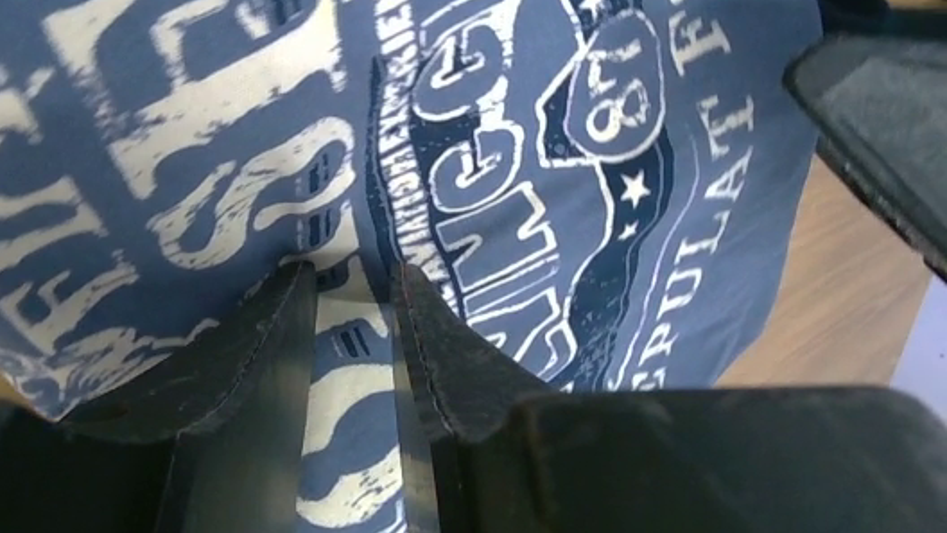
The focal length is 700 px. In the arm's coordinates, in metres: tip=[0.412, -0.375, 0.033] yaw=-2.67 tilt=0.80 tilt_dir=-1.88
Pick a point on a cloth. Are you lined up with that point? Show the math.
Cloth: at (160, 27)
Going straight down, the gripper lands at: (350, 274)
Offset right in the picture ≈ -0.037 m
Offset up in the picture ≈ 0.055 m
Picture right, in the arm's axes = (cos(yaw), sin(yaw)) = (cos(-2.67), sin(-2.67)) = (-0.891, -0.454)
Picture up, in the arm's axes = (-sin(yaw), cos(yaw)) = (0.454, -0.891)
Move = offset right · picture right + offset up · picture up = -0.037 · (-0.891, -0.454) + 0.055 · (0.454, -0.891) = (0.058, -0.032) m
Target = tip + move = (0.412, -0.375) + (0.058, -0.032) = (0.470, -0.407) m
Length of the move = √(0.058² + (-0.032)²) = 0.066 m
Lined up (within 0.02 m)? 0.066 ≥ 0.02, so no
